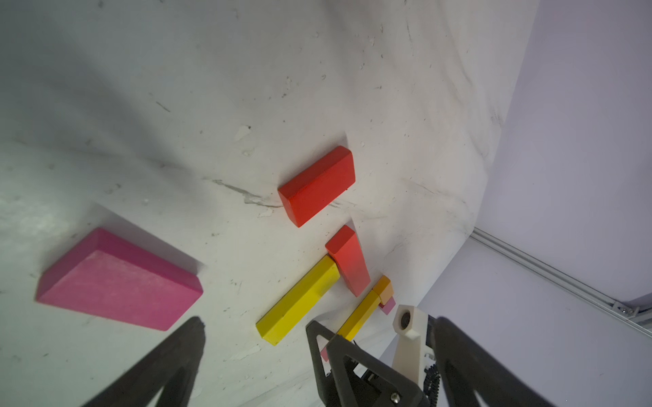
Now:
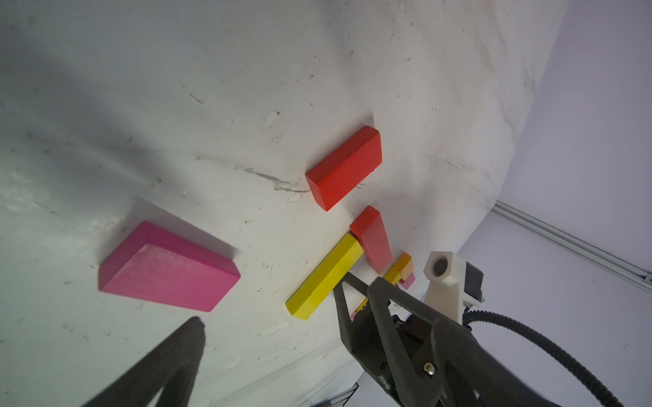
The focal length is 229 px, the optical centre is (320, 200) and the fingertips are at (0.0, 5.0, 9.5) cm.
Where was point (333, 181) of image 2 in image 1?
[305, 198]
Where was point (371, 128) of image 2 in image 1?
[344, 148]
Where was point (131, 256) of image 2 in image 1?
[77, 263]
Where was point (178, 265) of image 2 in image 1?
[132, 277]
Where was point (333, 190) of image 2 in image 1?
[306, 206]
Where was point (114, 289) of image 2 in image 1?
[54, 300]
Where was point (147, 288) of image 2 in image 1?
[93, 301]
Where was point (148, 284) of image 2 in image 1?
[95, 296]
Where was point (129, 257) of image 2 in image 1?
[74, 264]
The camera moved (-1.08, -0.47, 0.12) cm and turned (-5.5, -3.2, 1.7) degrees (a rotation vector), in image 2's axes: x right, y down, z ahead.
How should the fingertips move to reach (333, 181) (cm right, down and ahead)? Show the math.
Same point in image 1: (305, 198)
Lens distortion: small
Without the rotation = (305, 198) rotated by (5.5, 3.2, -1.7) degrees = (317, 176)
Shift in x = 317 - 333 = -16 px
Pixels from centre = 317 - 320 = -3 px
Depth = (focal length * move right - pixels from centre * move ahead) / shift = (229 * (-1.08) - (-3) * 0.12) / (-16) = (-247.32 - (-0.36)) / (-16) = -246.96 / (-16) = 15.4 cm
Right of the camera = (x - centre x) * depth / focal length = (333 - 320) * 15.4 / 229 = 0.9 cm
Down from the camera = (y - centre y) * depth / focal length = (181 - 200) * 15.4 / 229 = -1.3 cm
From the fingertips = (right, down, depth) - fingertips = (0.9, -1.3, 15.4) - (0.0, 5.0, 9.5) = (0.9, -6.3, 5.9) cm
Is that point where the fingertips would close? no
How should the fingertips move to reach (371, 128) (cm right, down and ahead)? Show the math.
Same point in image 1: (344, 148)
Lens distortion: small
Without the rotation = (344, 148) rotated by (5.5, 3.2, -1.7) degrees = (356, 123)
Shift in x = 356 - 371 = -15 px
Pixels from centre = 356 - 320 = 36 px
Depth = (focal length * move right - pixels from centre * move ahead) / shift = (229 * (-1.08) - 36 * 0.12) / (-15) = (-247.32 - 4.32) / (-15) = -251.64 / (-15) = 16.8 cm
Right of the camera ≈ 3.7 cm
Down from the camera ≈ -4.9 cm
From the fingertips = (right, down, depth) - fingertips = (3.7, -4.9, 16.8) - (0.0, 5.0, 9.5) = (3.7, -9.9, 7.3) cm
Is that point where the fingertips would close? no
